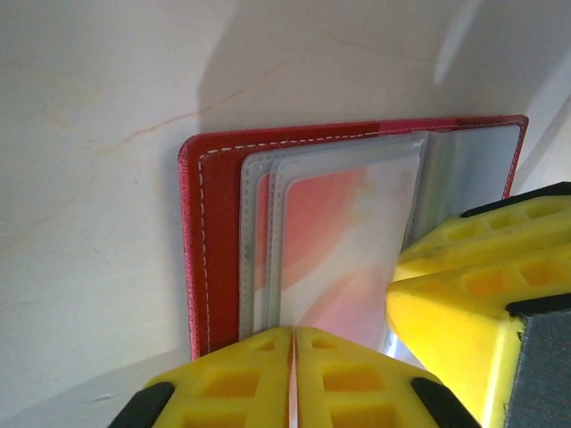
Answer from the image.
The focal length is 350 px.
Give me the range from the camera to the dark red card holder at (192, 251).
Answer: 72 mm
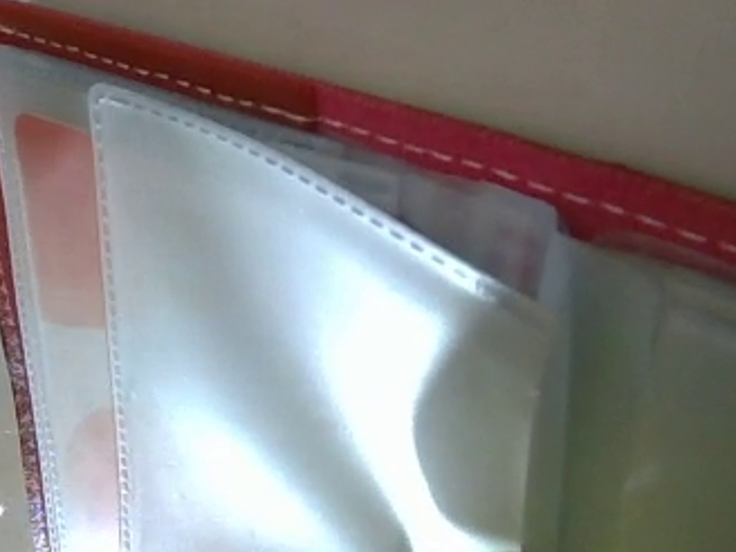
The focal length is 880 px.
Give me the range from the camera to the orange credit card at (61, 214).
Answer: 105 mm
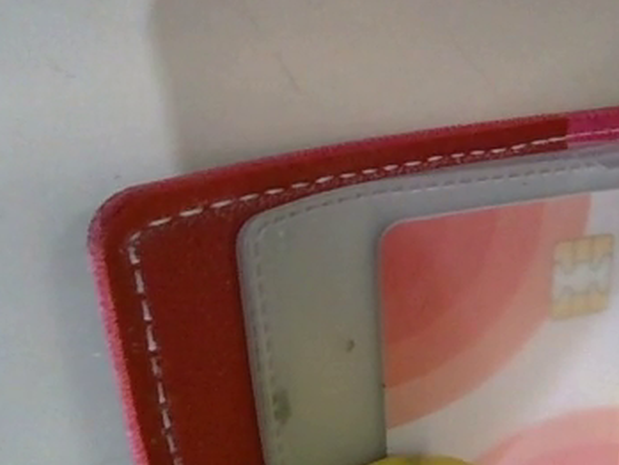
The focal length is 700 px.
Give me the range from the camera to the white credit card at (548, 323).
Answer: 88 mm
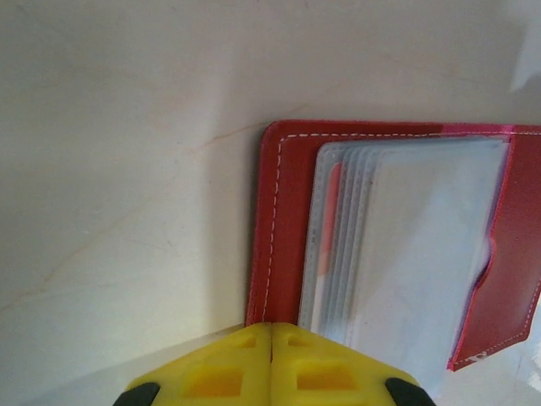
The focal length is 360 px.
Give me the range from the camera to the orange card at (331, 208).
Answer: 83 mm
